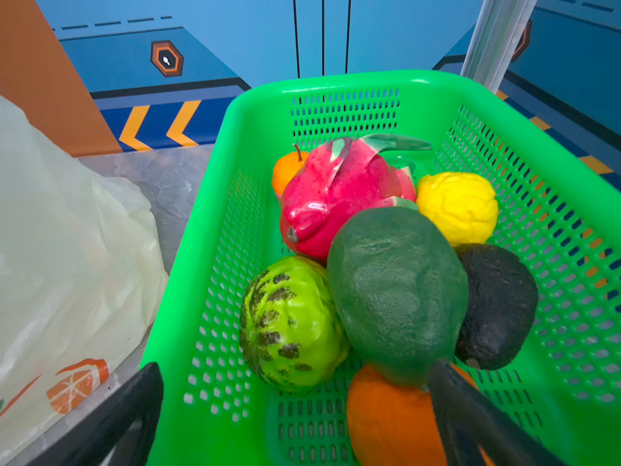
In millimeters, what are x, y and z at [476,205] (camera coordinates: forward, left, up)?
(212, -130, 21)

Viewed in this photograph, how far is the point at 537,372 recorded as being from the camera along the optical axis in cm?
19.3

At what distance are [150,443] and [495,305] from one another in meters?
0.19

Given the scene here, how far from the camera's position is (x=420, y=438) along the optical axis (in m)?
0.12

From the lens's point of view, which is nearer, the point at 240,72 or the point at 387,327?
the point at 387,327

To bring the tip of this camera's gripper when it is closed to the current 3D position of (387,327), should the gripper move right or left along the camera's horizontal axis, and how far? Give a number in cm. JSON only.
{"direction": "right", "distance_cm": 3.8}

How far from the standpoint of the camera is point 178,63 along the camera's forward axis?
1.194 feet

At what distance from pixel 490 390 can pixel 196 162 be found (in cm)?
40.6

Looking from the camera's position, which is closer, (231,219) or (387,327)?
(387,327)

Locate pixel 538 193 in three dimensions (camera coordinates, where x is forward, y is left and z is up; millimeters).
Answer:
(202, -170, 28)

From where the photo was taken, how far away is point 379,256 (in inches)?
4.80

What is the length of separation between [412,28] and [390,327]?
411mm

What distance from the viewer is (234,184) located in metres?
0.21

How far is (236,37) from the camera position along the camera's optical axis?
35.0 cm

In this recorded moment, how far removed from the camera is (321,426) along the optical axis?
0.574ft

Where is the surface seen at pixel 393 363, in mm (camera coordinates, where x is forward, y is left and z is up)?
(116, -35, -52)

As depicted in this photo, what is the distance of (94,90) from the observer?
0.38 metres

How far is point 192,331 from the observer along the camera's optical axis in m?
0.13

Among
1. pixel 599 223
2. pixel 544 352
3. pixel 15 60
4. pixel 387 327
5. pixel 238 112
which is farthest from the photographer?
pixel 15 60

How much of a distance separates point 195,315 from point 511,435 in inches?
4.96

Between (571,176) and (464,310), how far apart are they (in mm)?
140

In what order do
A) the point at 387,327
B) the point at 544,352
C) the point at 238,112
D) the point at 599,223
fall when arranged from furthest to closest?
the point at 238,112 > the point at 544,352 > the point at 599,223 > the point at 387,327

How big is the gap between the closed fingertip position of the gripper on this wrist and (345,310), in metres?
0.04

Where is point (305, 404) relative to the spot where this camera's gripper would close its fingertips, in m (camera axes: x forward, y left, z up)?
(0.085, -0.001, -0.061)

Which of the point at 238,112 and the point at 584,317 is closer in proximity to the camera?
the point at 584,317

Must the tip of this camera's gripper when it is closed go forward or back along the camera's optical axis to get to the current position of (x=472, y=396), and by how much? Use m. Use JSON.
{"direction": "back", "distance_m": 0.019}

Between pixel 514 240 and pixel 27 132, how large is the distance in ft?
1.12
